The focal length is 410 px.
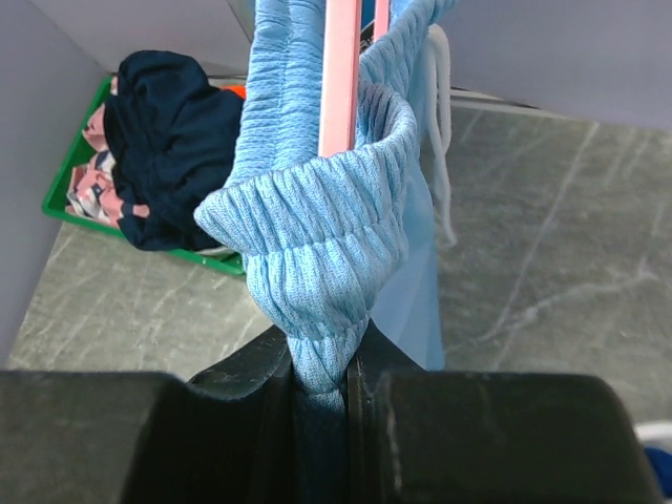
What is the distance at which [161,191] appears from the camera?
54.1cm

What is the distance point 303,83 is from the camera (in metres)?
0.098

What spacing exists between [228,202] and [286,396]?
4.0 centimetres

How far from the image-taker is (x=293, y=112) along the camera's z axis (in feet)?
0.317

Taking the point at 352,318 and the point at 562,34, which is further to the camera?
the point at 562,34

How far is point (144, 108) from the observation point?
21.78 inches

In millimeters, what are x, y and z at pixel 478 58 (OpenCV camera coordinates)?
(174, -248, 530)

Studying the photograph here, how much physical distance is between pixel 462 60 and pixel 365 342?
0.547 meters

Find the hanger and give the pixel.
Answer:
(339, 74)

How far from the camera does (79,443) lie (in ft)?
0.100

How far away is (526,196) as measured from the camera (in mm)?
539

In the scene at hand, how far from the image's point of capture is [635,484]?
2.8cm

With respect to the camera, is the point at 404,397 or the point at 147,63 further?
the point at 147,63

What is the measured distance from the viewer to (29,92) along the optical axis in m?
0.638

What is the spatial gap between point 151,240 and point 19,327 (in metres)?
0.334

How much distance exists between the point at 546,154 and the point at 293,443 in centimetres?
56.1

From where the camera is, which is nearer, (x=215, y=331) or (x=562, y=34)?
(x=562, y=34)

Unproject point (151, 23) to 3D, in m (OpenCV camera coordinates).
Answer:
(-0.289, -0.340, 0.613)
